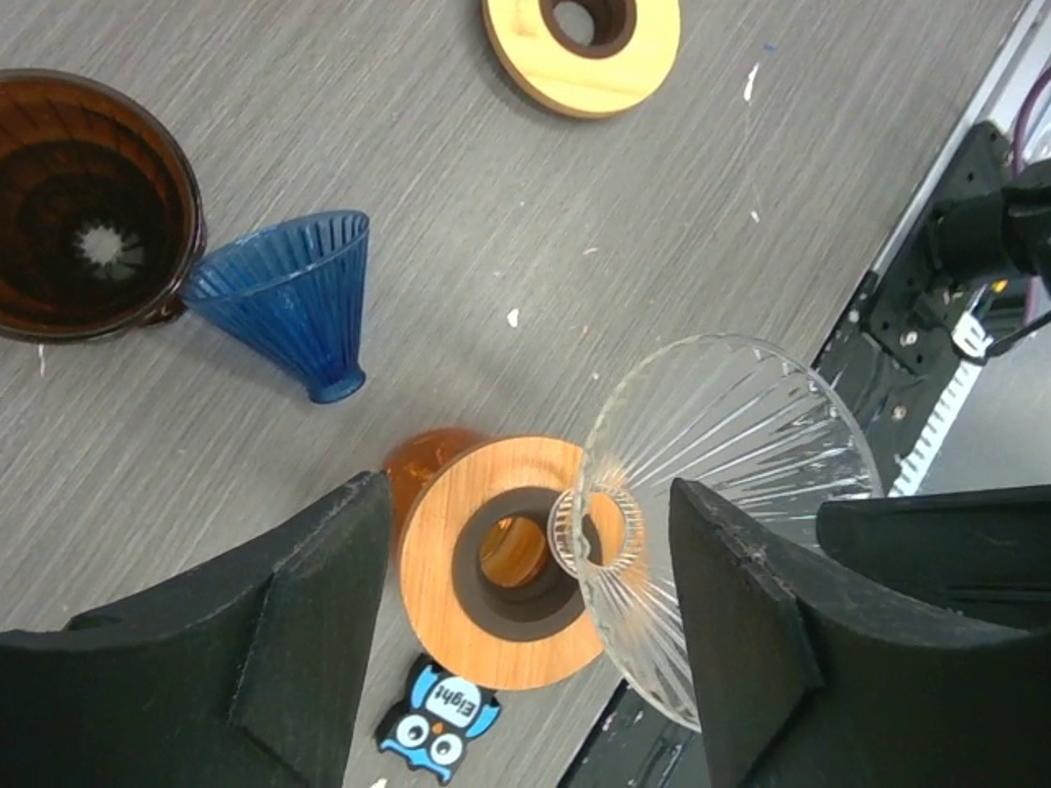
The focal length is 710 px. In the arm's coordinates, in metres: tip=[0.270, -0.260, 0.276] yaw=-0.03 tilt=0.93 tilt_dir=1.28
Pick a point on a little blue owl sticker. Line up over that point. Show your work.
Little blue owl sticker: at (444, 714)
Spot straight below the gripper: (383, 437)
Offset right in the picture ~ 0.032 m
Offset up in the picture ~ -0.155 m
Picture right, in the arm's axes = (cos(yaw), sin(yaw)) = (cos(-0.03), sin(-0.03)) = (1.000, -0.030)
Picture up, in the arm's axes = (-sin(yaw), cos(yaw)) = (0.030, 1.000)
Move = offset right * picture right + offset up * picture up = 0.032 * (1.000, -0.030) + (-0.155) * (0.030, 1.000) = (0.027, -0.156) m
Target = tip + move = (0.270, -0.260) + (0.027, -0.156) = (0.297, -0.416) m
Distance to move = sqrt(0.027**2 + (-0.156)**2) = 0.158 m
Already lined up (within 0.02 m)? 0.158 >= 0.02, so no
